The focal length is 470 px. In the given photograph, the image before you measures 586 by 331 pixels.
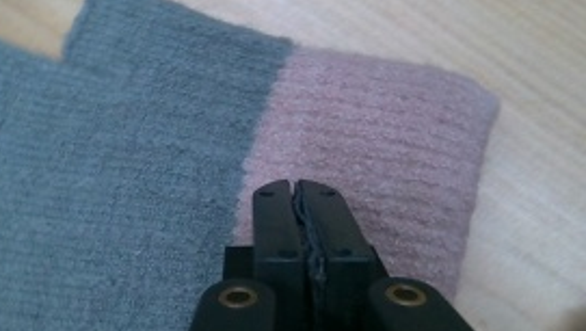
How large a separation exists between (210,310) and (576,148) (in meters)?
0.111

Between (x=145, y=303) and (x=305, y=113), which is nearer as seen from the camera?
(x=145, y=303)

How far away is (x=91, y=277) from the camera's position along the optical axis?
118 mm

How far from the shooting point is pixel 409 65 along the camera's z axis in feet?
0.449

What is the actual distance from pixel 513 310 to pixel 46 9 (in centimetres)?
15.8

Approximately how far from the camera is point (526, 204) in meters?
0.126

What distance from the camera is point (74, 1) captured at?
0.143 meters

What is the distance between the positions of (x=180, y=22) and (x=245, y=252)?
0.082m

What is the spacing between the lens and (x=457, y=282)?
12.1cm

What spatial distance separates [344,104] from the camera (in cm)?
13.4

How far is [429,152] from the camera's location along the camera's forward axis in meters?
0.130

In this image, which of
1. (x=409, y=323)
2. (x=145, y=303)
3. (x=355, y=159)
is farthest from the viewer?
(x=355, y=159)

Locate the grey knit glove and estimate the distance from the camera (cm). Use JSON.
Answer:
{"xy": [63, 176], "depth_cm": 12.5}

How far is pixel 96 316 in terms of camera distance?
0.367ft

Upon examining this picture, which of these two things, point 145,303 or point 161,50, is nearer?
point 145,303

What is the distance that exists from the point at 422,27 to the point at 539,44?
1.27 inches

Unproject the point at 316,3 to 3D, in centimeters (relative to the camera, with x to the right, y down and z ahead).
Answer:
(0.7, -4.8, 14.2)

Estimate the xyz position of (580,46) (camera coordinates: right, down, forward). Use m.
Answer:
(0.079, -0.033, 0.138)
